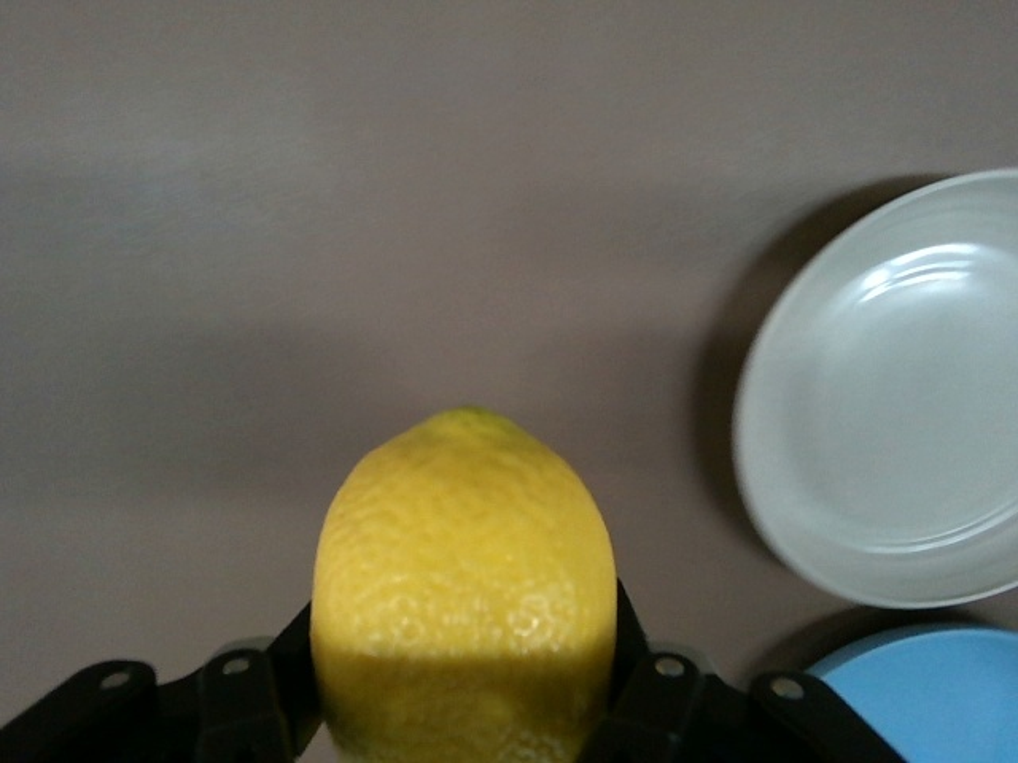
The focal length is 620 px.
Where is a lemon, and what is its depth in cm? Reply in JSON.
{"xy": [465, 595], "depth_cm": 10.5}
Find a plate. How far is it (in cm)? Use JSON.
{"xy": [875, 436], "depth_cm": 28.3}
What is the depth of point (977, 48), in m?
0.24
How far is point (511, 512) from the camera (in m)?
0.11
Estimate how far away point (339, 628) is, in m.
0.11
